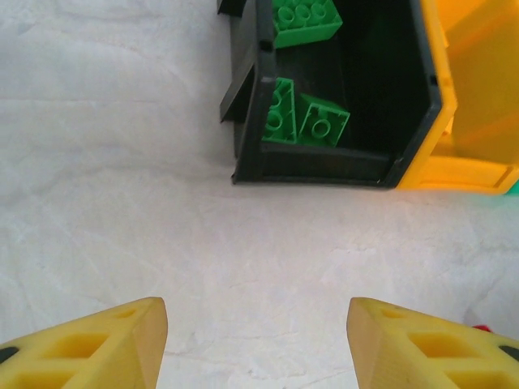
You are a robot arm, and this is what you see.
**Question:** If the robot picked up the black container at [374, 69], would it need to carry it left or right to reach the orange container at [456, 164]?
**Answer:** Right

**Question:** The green lego at [303, 22] must be brought in line with the gripper. Does it move left or right in the image?
**Answer:** Left

**Question:** What's the vertical direction in the image for the gripper to approach the green lego at [303, 22]?
**Answer:** Up

**Question:** If we drive the gripper forward 10 centimetres, do the fingertips stop short of the point where they'd be even with the green lego at [303, 22]? True or false?
**Answer:** True

**Question:** Considering only the image's vertical axis, to reach the black container at [374, 69], which way does the orange container at [456, 164] need to move?
**Answer:** Up

